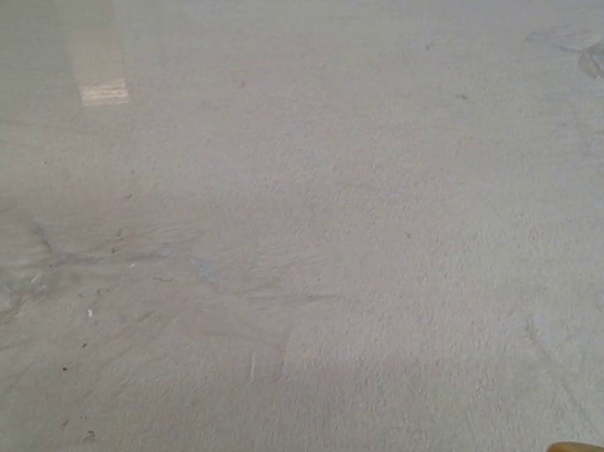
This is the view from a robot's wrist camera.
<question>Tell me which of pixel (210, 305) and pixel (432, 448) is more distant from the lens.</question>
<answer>pixel (210, 305)</answer>
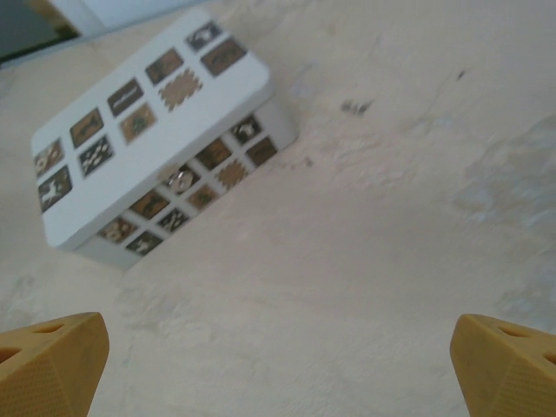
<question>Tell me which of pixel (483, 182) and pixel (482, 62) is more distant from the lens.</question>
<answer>pixel (482, 62)</answer>
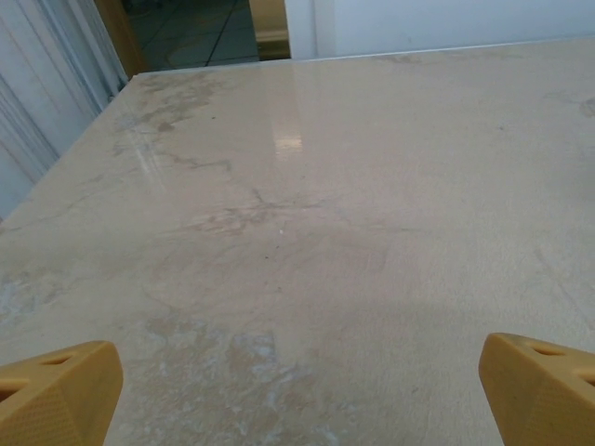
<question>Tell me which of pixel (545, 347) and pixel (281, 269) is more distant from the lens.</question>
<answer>pixel (281, 269)</answer>
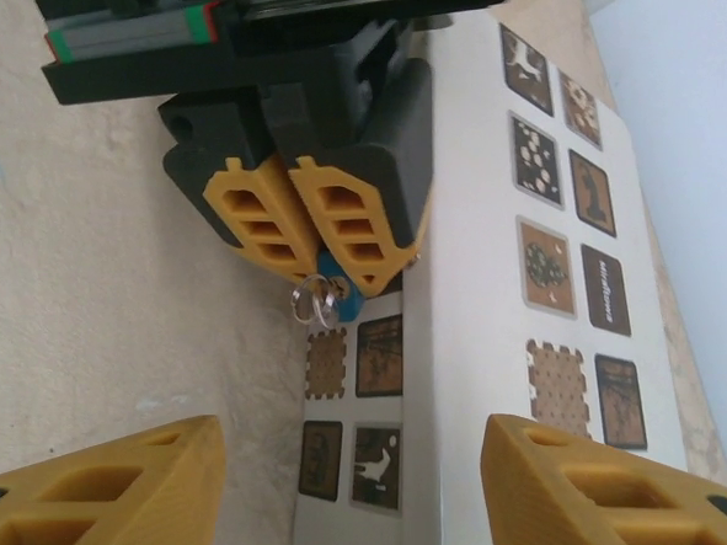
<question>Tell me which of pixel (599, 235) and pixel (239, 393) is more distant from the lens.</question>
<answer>pixel (599, 235)</answer>
